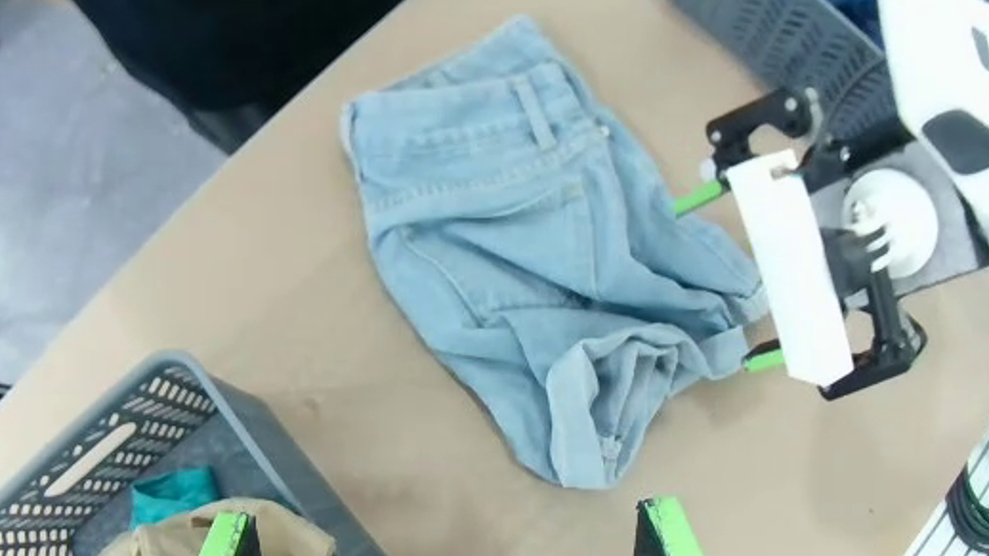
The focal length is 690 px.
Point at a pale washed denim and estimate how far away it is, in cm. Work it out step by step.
Pixel: (533, 251)
Edges: (388, 90), (667, 396)
Size in pixels = √((667 − 388)² + (396 − 90)²) = 414 px
Physical size ≈ 27.6 cm
Depth = focal length × physical size ÷ size in pixels = 690 × 27.6 ÷ 414 = 46.0 cm
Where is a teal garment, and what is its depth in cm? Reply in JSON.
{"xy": [168, 488], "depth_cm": 45.8}
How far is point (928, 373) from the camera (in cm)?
42.9
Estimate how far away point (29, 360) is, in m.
1.468
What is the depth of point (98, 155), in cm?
155.4
